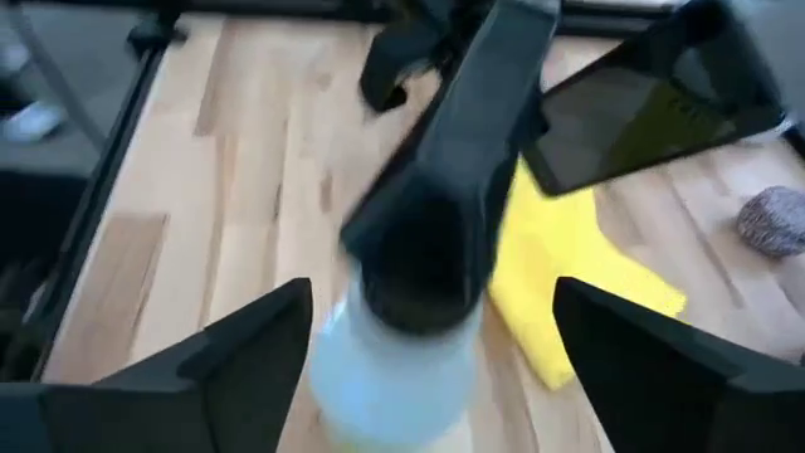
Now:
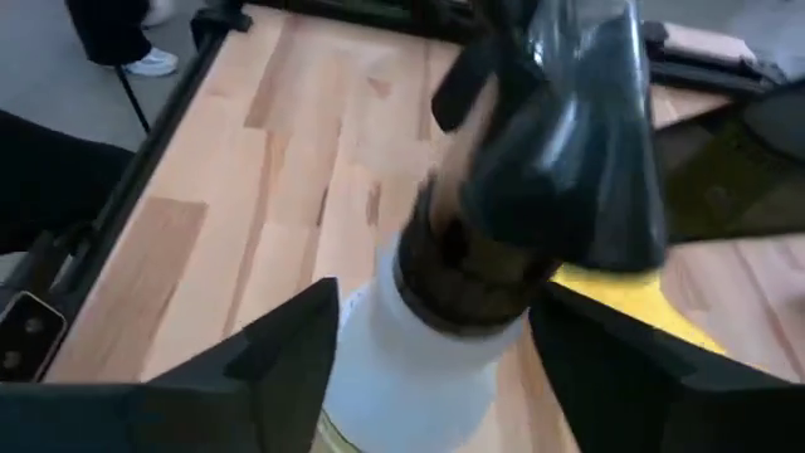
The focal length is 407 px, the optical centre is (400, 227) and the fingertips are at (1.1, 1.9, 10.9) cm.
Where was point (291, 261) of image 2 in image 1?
[254, 258]
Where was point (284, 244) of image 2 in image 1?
[246, 243]
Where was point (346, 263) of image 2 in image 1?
[306, 252]
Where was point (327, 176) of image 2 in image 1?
[279, 173]
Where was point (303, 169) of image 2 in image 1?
[256, 169]
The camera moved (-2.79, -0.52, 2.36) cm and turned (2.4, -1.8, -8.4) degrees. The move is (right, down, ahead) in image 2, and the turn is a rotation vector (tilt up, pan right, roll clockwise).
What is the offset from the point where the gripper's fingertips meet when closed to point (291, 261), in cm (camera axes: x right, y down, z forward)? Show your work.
In image 1: (254, 258)
Lens distortion: small
Corrected for the turn = (254, 258) rotated by (-2.4, 1.8, 8.4) degrees = (264, 254)
Parallax in x = 264 - 291 = -27 px
Pixels from centre = 264 - 400 = -136 px
Depth = (focal length * move right - pixels from centre * move ahead) / parallax = (407 * (-2.79) - (-136) * 2.36) / (-27) = (-1135.53 - (-320.96)) / (-27) = -814.57 / (-27) = 30.2 cm
Right of the camera = (x - centre x) * depth / focal length = (291 - 400) * 30.2 / 407 = -8.1 cm
Down from the camera = (y - centre y) * depth / focal length = (261 - 227) * 30.2 / 407 = 2.5 cm
Offset = (right, down, depth) - fingertips = (-8.1, 2.5, 30.2) - (1.1, 1.9, 10.9) = (-9.2, 0.6, 19.3) cm
Is that point where the fingertips would close? no
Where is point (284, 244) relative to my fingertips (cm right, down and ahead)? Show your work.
In image 1: (246, 243)
Lens distortion: small
Corrected for the turn = (246, 243) rotated by (-2.4, 1.8, 8.4) degrees = (258, 238)
Parallax in x = 258 - 284 = -26 px
Pixels from centre = 258 - 400 = -142 px
Depth = (focal length * move right - pixels from centre * move ahead) / parallax = (407 * (-2.79) - (-142) * 2.36) / (-26) = (-1135.53 - (-335.12)) / (-26) = -800.41 / (-26) = 30.8 cm
Right of the camera = (x - centre x) * depth / focal length = (284 - 400) * 30.8 / 407 = -8.8 cm
Down from the camera = (y - centre y) * depth / focal length = (244 - 227) * 30.8 / 407 = 1.3 cm
Offset = (right, down, depth) - fingertips = (-8.8, 1.3, 30.8) - (1.1, 1.9, 10.9) = (-9.9, -0.6, 19.9) cm
Is that point where the fingertips would close? no
